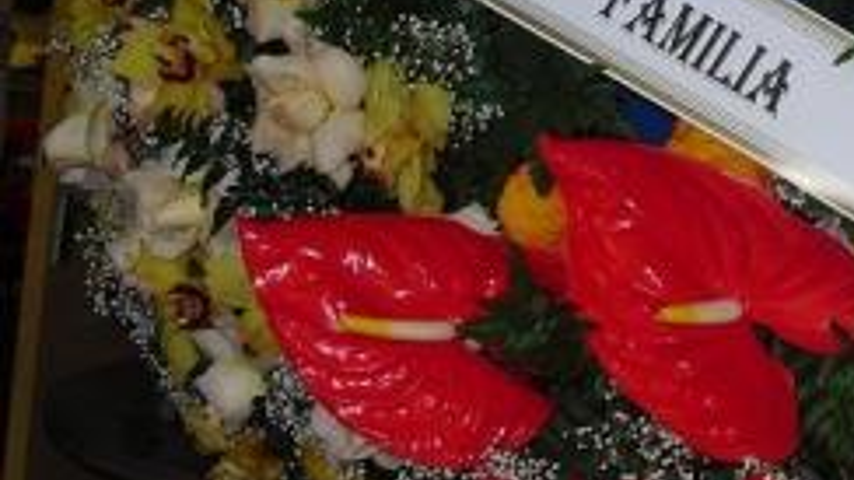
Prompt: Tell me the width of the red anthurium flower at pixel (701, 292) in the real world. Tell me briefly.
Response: Width-wise, the red anthurium flower at pixel (701, 292) comes in at 0.13m.

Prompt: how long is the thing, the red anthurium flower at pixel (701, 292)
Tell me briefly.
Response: Measured end to end, the red anthurium flower at pixel (701, 292) is approximately 0.20m.

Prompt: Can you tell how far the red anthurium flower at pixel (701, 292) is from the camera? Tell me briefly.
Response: Measured from the camera, the red anthurium flower at pixel (701, 292) is 1.40m away.

